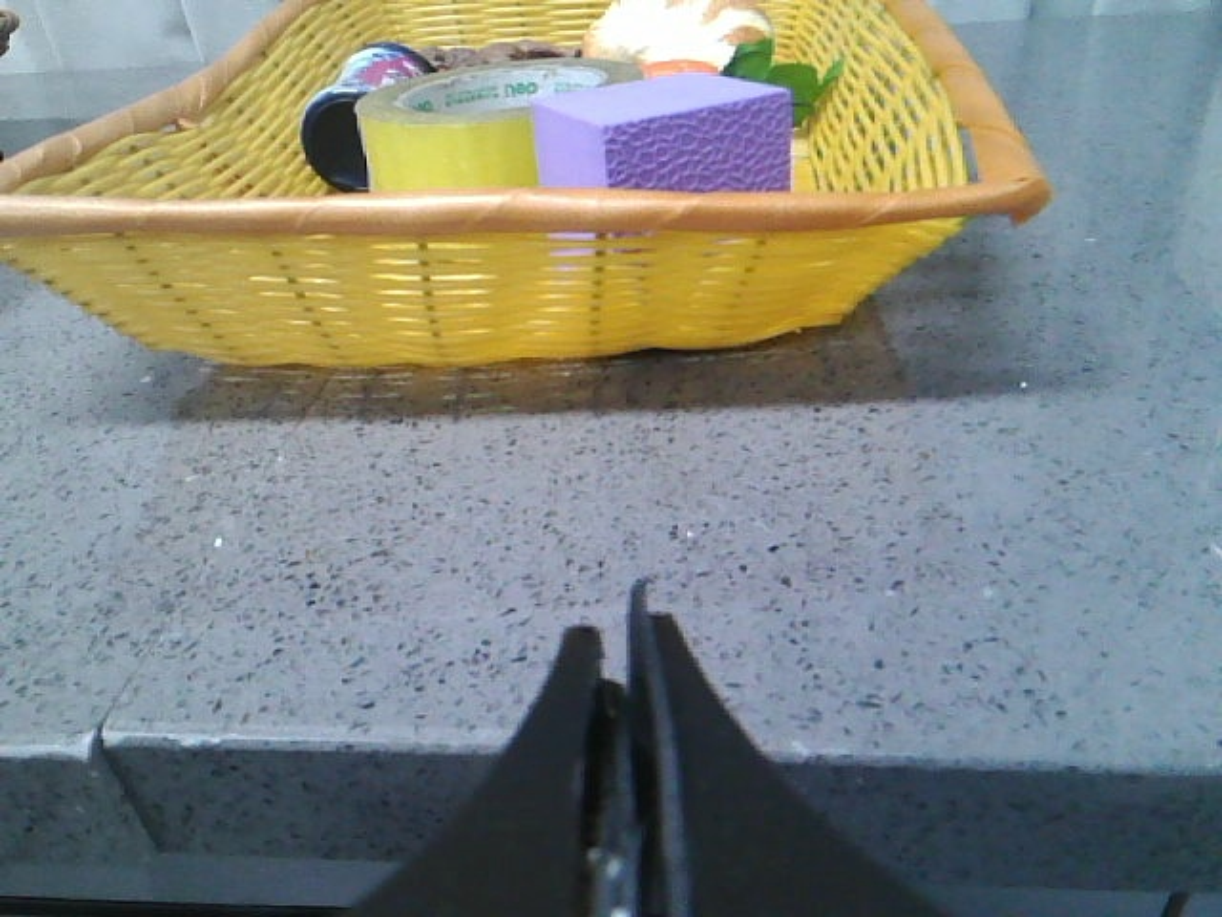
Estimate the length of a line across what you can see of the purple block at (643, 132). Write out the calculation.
Real size: about 8.0 cm
Endpoints: (535, 132), (791, 132)
Apparent size = 791 - 535 = 256 px
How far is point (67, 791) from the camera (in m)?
0.192
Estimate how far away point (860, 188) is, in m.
0.335
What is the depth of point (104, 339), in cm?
33.4
